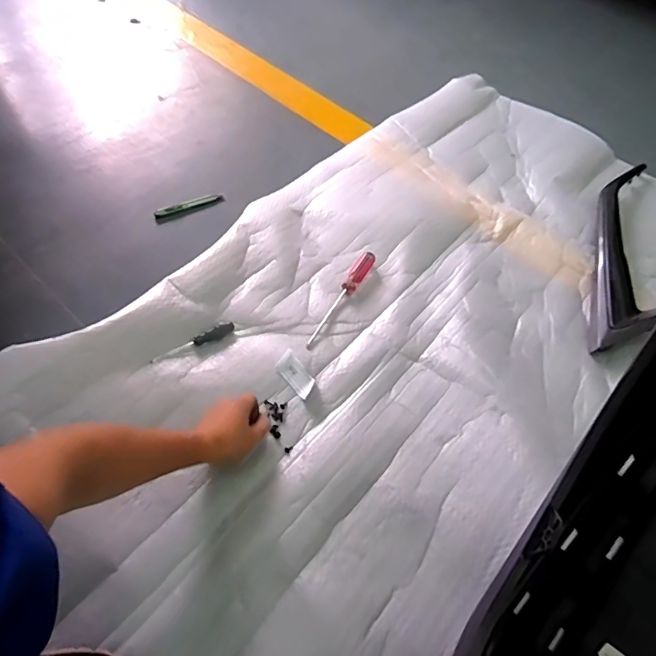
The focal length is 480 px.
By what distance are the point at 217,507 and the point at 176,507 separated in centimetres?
5.5

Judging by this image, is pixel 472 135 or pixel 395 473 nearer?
pixel 395 473

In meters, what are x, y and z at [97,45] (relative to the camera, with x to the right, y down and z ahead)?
(-0.618, -0.756, 1.246)

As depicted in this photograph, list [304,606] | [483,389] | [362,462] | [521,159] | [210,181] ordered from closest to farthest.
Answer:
[304,606] < [362,462] < [483,389] < [210,181] < [521,159]

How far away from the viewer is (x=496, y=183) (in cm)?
111.0

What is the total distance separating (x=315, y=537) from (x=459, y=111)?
107.4cm

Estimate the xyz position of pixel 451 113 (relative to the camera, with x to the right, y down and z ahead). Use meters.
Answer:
(0.305, -0.536, 1.227)

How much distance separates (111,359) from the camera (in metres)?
0.698

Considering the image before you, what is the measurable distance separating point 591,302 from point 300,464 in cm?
63.5

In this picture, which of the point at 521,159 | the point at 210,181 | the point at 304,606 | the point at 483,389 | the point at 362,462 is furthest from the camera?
the point at 521,159

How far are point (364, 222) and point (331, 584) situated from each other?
0.638 metres

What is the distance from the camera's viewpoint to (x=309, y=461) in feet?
2.245

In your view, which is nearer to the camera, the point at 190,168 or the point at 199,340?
the point at 199,340

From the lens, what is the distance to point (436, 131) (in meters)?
1.179

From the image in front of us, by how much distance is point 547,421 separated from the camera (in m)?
0.759

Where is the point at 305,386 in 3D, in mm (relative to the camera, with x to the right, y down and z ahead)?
(-36, 91, 752)

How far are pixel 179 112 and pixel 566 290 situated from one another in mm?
923

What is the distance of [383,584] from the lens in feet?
2.060

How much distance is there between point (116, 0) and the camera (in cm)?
132.5

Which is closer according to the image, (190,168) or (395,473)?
(395,473)

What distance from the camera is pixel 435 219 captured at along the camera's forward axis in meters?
0.997

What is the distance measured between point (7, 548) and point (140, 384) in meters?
0.475

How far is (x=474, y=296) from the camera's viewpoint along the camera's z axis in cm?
89.8
